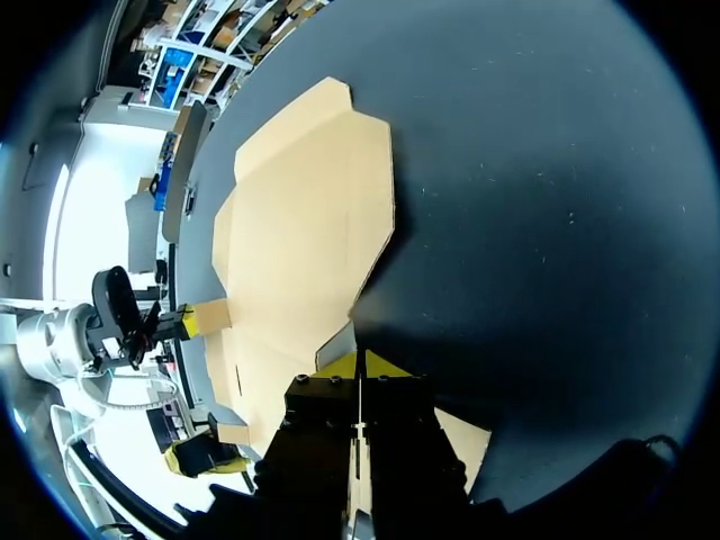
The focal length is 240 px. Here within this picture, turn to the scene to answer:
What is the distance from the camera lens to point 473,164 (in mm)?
91

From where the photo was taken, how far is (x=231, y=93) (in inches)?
72.88

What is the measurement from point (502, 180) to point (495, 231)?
0.075ft

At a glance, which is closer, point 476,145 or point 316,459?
point 316,459

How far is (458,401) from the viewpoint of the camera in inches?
3.64

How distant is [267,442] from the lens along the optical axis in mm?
210

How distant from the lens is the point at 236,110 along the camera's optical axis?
0.317 meters

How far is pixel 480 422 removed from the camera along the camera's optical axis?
0.084 m

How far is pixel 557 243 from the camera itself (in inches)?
2.73

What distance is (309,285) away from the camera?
15.6 cm

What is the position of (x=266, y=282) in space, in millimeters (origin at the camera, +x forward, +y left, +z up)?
(193, 83, -11)

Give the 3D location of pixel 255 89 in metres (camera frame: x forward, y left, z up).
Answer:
(0.270, 0.172, 0.292)

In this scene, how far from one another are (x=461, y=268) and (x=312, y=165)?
0.415 feet

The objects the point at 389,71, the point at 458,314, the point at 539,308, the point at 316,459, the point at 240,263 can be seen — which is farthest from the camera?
the point at 240,263

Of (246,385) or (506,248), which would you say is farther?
(246,385)

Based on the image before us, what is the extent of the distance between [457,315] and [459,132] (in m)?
0.087

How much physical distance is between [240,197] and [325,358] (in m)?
0.219

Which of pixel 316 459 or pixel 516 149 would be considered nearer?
pixel 316 459

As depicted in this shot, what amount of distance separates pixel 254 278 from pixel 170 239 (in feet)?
5.245

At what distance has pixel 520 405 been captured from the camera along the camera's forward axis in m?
0.074

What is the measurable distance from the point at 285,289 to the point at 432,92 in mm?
167

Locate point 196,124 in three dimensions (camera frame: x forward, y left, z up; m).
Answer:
(1.393, 1.459, 1.280)

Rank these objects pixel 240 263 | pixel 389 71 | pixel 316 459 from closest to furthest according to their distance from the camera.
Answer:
1. pixel 316 459
2. pixel 389 71
3. pixel 240 263
